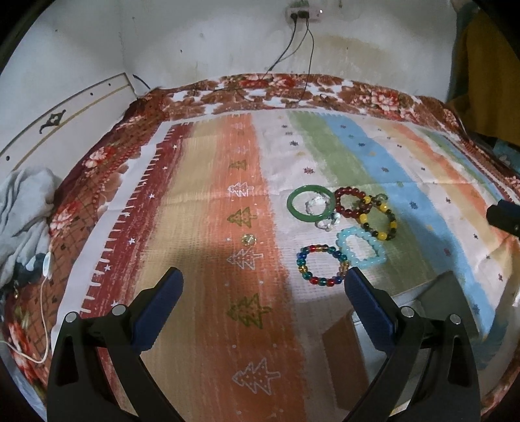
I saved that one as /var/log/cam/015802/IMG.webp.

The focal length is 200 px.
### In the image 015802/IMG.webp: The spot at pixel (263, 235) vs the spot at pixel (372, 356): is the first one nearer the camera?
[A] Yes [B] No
[B] No

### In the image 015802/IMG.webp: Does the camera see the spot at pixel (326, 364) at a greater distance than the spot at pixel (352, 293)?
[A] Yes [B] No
[A] Yes

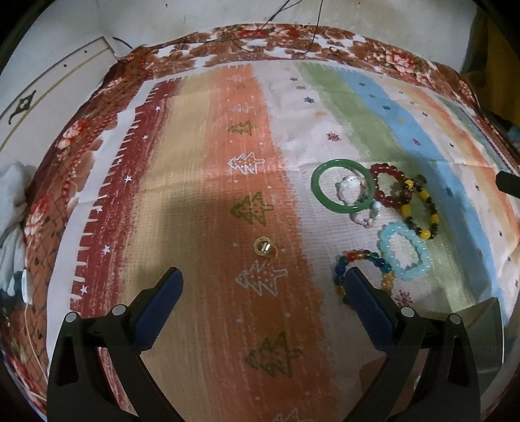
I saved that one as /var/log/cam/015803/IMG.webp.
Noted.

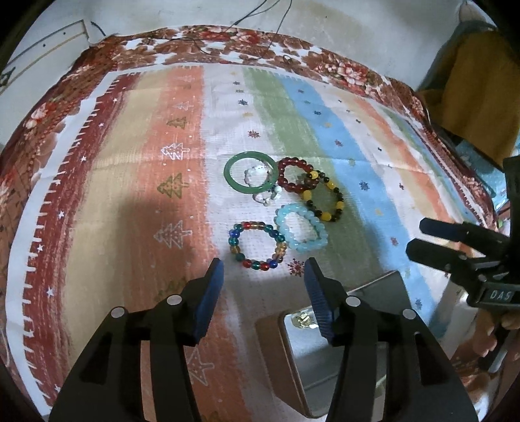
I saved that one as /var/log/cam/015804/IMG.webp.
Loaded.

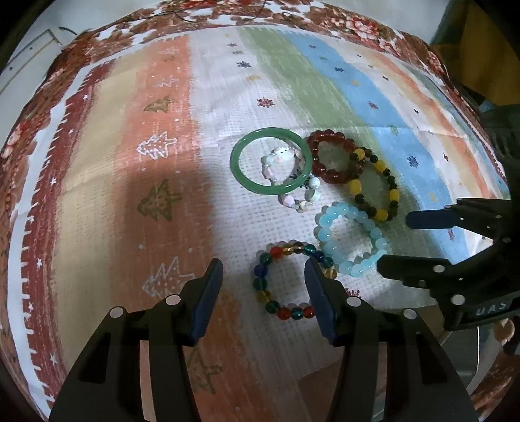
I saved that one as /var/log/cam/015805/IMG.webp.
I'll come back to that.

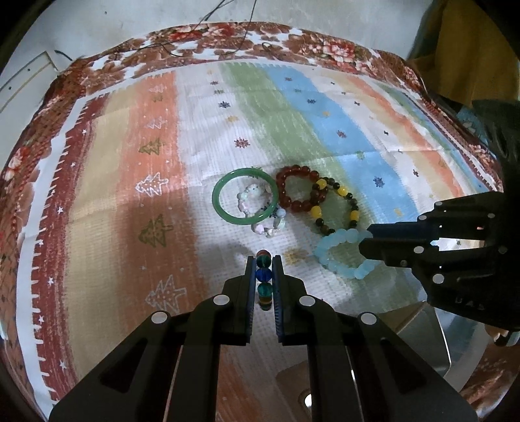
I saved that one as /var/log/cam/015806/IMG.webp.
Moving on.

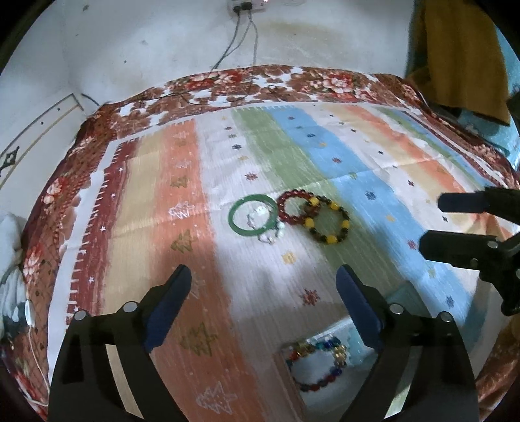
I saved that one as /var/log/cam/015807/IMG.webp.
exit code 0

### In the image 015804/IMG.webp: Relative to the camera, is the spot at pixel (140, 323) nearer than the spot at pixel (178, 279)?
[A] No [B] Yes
[B] Yes

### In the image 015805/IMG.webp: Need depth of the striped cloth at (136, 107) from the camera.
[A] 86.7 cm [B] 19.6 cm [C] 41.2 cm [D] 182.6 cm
[B] 19.6 cm

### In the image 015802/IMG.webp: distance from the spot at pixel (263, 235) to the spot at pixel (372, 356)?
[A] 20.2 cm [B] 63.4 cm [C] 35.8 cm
[A] 20.2 cm

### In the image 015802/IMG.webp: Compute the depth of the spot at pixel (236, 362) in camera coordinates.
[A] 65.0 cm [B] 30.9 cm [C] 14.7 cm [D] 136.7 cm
[C] 14.7 cm

